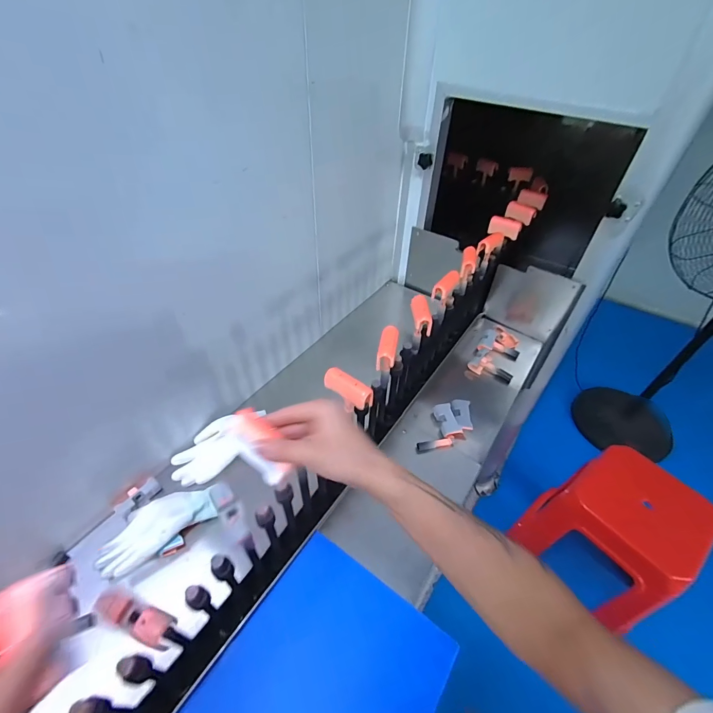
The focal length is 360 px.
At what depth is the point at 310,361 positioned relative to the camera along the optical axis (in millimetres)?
966

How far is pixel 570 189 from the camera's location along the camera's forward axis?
1.245 metres

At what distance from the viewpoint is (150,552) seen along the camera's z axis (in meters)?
0.582

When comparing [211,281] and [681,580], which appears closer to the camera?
[211,281]

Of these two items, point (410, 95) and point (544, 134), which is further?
point (544, 134)

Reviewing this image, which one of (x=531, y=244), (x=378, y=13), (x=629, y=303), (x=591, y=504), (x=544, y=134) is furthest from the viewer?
(x=629, y=303)

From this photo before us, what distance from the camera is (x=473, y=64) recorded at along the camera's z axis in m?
0.745

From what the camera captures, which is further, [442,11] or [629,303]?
[629,303]

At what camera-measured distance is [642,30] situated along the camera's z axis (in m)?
0.579

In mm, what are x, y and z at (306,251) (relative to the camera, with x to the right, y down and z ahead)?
(-109, -229, 791)

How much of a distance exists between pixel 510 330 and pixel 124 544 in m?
0.994

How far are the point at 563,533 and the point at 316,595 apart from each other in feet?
2.665

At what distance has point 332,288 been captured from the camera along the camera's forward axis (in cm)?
92.2

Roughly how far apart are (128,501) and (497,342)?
2.955 ft

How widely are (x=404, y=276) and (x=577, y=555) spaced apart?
37.78 inches

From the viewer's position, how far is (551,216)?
1385 millimetres

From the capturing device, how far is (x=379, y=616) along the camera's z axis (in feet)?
1.887

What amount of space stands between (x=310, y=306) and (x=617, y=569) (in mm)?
1065

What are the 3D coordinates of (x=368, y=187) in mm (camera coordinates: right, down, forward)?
(31, -438, 945)

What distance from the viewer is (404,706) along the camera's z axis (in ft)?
1.672

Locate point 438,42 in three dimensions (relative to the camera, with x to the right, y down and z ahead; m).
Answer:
(0.167, -0.639, 0.742)

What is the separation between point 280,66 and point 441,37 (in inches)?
15.06

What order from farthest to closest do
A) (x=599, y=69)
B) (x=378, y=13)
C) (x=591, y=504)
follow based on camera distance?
(x=591, y=504), (x=378, y=13), (x=599, y=69)
